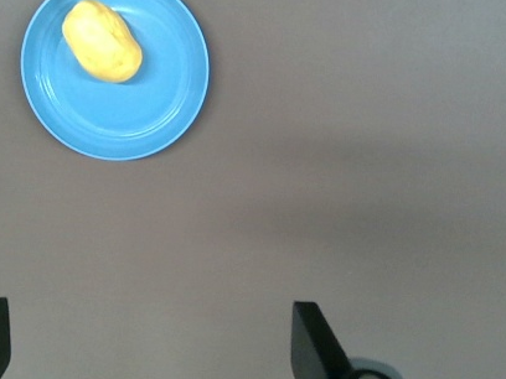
In image terms, is the yellow potato left of the end effector? Return a boolean.
true
Which way and how far, horizontally and vertically, to line the fingers up with the light-blue plate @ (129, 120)? Answer in a sentence.
The end effector points straight at the light-blue plate after shifting 49 mm left and 33 mm up.
If the gripper moves 200 mm in the direction it points, is it still short of the yellow potato, or not? Return a boolean.
true
I'd like the distance from the camera to the light-blue plate. Answer in a sentence.
In this image, the depth of the light-blue plate is roughly 536 mm.
